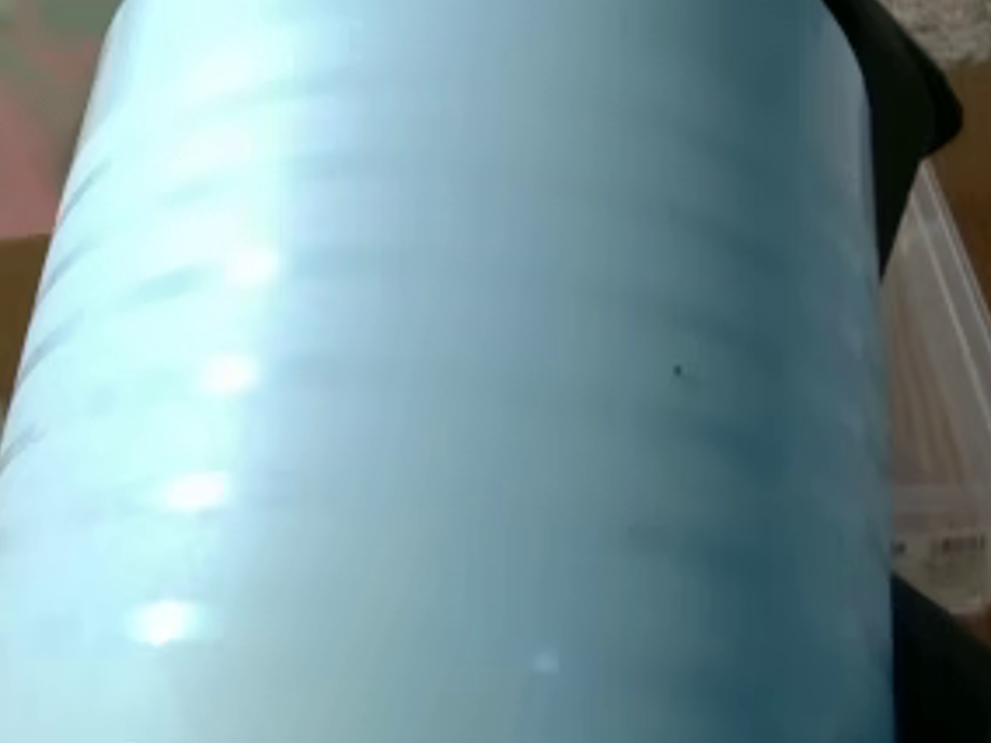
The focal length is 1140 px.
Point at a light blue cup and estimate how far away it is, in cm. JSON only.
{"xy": [427, 626], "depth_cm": 6.4}
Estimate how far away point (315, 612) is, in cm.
6.4
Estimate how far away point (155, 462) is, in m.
0.073
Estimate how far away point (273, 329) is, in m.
0.073
